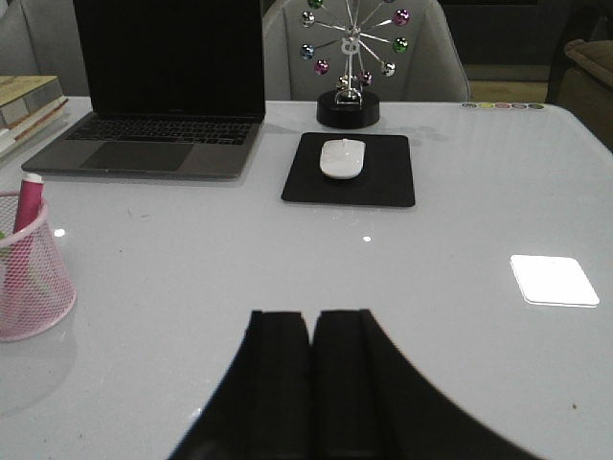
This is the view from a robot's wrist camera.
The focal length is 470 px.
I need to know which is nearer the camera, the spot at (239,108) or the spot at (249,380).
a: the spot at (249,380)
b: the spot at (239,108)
a
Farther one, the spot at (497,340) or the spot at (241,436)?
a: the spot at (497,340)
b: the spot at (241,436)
a
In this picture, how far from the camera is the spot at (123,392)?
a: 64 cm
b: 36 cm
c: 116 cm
b
